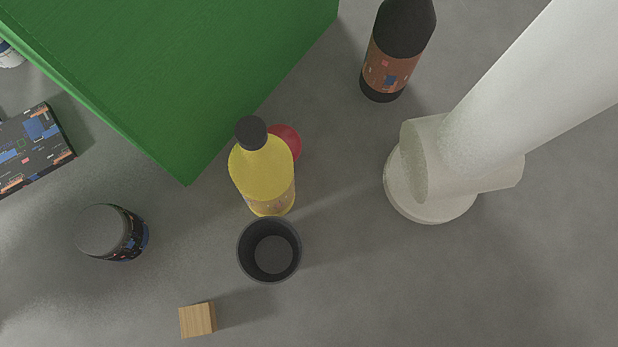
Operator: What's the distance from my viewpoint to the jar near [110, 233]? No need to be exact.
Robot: 61 centimetres.
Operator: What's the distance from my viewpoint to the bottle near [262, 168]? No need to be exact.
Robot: 49 centimetres.
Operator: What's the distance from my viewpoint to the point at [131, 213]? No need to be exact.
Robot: 66 centimetres.
